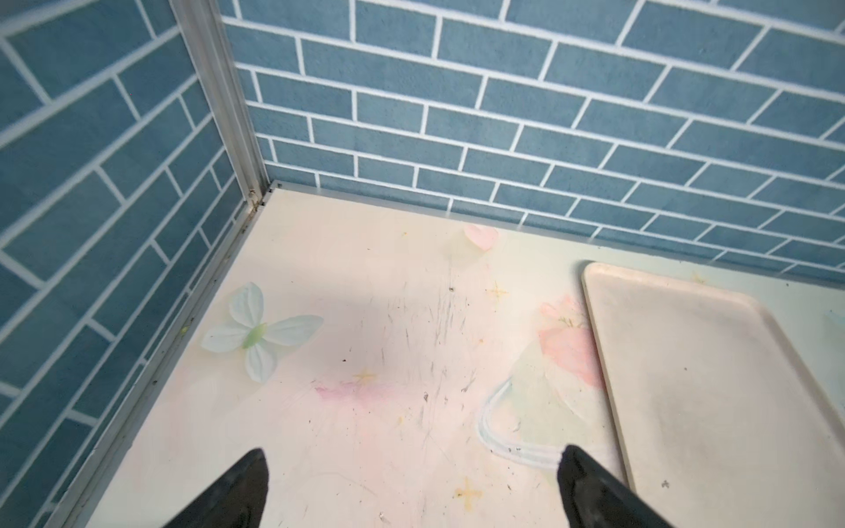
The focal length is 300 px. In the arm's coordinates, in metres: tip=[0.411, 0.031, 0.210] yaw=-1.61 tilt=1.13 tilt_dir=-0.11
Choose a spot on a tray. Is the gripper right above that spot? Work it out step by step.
Tray: pixel (732, 433)
Going straight down, the gripper lands at: (373, 506)
Gap right in the image ≈ 0.382 m
Gap up in the image ≈ 0.059 m
Image right, in the arm's axes = (cos(yaw), sin(yaw)) = (cos(-1.61), sin(-1.61)) = (-0.039, -0.999)
Image up, in the arm's axes = (-sin(yaw), cos(yaw)) = (0.999, -0.039)
Move = gap right × image right + gap up × image up = 0.382 × (-0.039, -0.999) + 0.059 × (0.999, -0.039) = (0.044, -0.384) m
Target = tip + move = (0.411, 0.031) + (0.044, -0.384) = (0.455, -0.353) m
Length of the move = √(0.044² + (-0.384)²) = 0.387 m
Lined up (within 0.02 m)? 0.387 ≥ 0.02, so no
